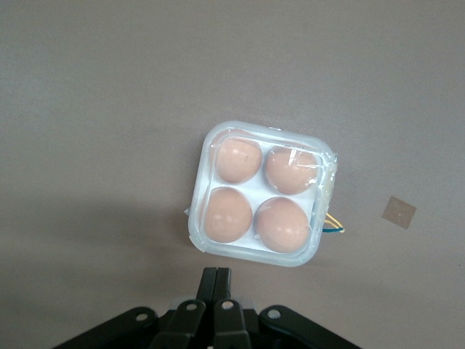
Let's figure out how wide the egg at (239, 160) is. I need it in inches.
1.4
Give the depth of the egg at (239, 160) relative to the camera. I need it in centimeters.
20.5
